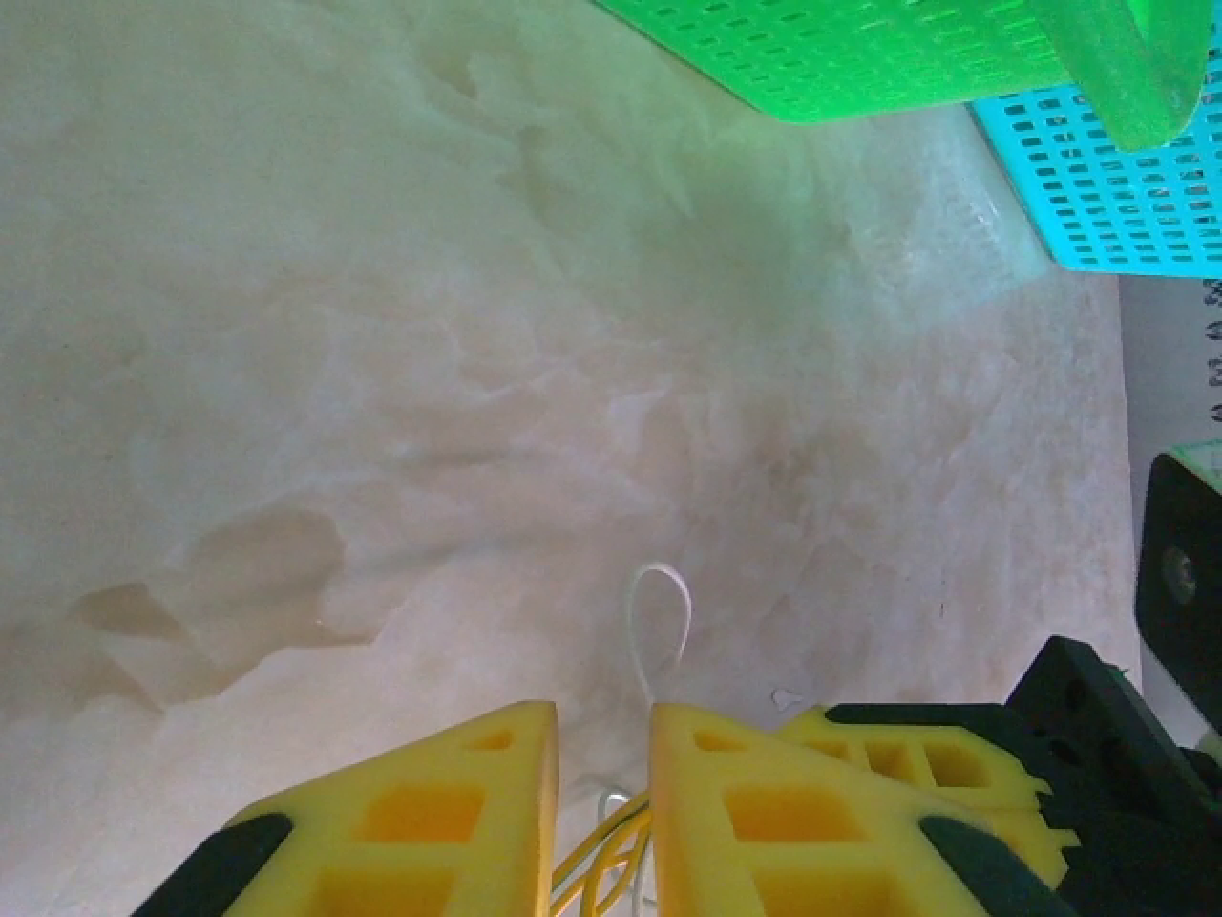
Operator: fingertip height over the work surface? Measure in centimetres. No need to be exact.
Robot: 6cm
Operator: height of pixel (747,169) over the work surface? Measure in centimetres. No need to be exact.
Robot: 0cm
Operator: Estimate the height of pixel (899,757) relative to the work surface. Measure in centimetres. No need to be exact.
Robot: 6cm
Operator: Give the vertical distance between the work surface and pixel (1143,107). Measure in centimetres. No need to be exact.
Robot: 10cm
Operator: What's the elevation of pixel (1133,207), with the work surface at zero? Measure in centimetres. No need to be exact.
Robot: 5cm
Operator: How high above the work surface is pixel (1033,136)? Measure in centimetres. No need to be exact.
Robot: 2cm
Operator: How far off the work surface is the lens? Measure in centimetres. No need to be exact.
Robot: 13cm
